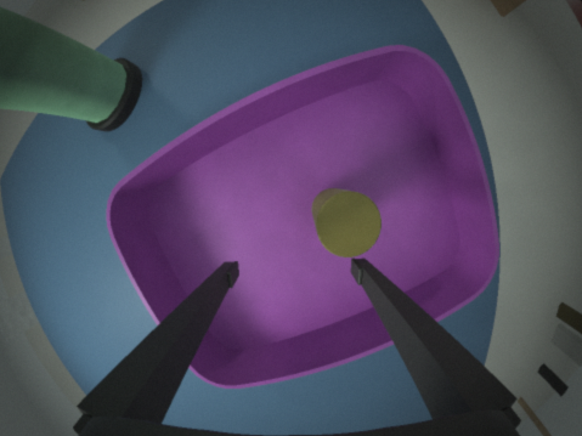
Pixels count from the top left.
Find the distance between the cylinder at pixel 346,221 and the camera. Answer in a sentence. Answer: In this image, the depth of the cylinder at pixel 346,221 is roughly 11.8 cm.
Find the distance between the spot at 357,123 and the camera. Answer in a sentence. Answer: In this image, the depth of the spot at 357,123 is roughly 18.1 cm.
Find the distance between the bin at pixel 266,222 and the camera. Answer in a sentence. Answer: In this image, the depth of the bin at pixel 266,222 is roughly 19.8 cm.
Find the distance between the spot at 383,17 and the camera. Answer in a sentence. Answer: In this image, the depth of the spot at 383,17 is roughly 16.2 cm.
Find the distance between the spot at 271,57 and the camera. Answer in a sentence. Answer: In this image, the depth of the spot at 271,57 is roughly 17.8 cm.
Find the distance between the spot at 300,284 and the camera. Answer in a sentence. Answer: In this image, the depth of the spot at 300,284 is roughly 20.5 cm.
